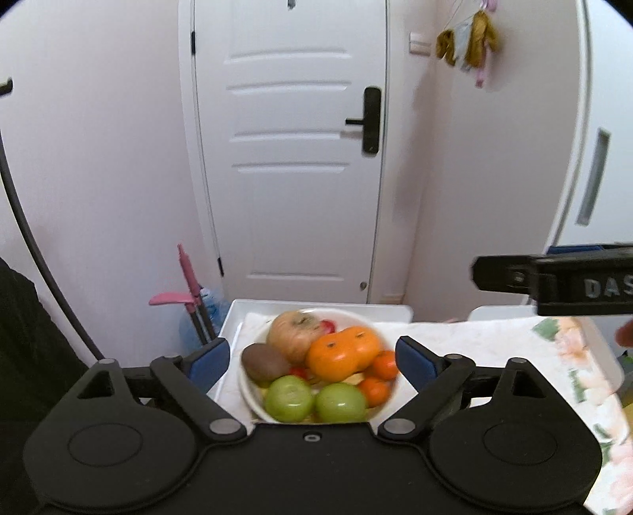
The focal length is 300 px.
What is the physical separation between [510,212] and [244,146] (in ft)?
3.312

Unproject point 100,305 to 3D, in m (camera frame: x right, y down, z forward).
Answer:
(-0.583, 0.087, 0.657)

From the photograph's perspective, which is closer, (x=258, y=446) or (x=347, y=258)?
(x=258, y=446)

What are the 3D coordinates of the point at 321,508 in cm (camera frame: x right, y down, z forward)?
(0.2, 4.0, 3.9)

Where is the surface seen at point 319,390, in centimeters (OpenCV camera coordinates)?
(0.8, 13.7, 32.9)

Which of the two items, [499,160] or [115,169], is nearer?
[499,160]

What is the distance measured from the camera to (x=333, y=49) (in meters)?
0.881

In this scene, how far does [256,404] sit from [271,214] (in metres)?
1.092

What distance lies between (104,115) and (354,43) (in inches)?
35.29

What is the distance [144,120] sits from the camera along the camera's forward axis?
76.9 centimetres

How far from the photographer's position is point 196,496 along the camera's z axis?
0.039 m

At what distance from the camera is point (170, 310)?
3.546 feet

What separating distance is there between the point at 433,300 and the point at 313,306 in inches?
31.74

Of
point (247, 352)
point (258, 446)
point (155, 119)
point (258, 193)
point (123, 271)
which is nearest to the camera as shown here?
point (258, 446)

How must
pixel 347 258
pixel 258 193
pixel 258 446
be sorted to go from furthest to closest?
pixel 347 258, pixel 258 193, pixel 258 446

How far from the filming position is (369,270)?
1.452m

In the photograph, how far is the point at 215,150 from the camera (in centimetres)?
113.4

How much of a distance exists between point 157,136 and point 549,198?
3.797 feet

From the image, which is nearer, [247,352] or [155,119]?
[247,352]

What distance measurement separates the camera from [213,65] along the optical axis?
92.0cm

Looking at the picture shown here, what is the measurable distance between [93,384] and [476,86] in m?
0.866

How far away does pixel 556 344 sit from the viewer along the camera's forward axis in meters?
0.383

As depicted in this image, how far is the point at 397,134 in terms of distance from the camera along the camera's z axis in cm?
105.8
